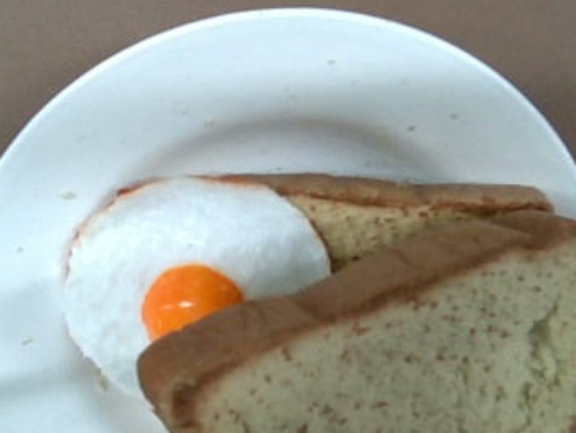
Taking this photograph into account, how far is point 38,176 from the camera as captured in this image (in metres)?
0.197

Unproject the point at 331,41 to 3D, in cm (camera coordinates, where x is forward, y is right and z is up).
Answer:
(19.1, 1.3, 5.1)

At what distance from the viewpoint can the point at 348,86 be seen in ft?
0.667

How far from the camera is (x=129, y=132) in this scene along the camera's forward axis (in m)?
0.200

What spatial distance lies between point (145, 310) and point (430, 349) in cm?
9.4

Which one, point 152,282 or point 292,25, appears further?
point 152,282

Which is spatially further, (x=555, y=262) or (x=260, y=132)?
(x=260, y=132)

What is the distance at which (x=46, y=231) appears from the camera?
0.208 metres

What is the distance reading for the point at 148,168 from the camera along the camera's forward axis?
212 mm

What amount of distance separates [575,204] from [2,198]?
184 mm

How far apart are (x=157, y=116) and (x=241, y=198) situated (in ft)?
0.120

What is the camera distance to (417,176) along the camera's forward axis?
226mm

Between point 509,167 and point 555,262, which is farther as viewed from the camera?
point 509,167

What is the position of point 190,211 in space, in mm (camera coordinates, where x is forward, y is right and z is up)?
(206, -32, 1)

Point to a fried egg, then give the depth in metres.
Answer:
[196,265], 0.206 metres

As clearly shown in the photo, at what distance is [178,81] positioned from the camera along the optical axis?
193mm

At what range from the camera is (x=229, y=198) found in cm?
20.6

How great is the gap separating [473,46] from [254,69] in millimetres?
83
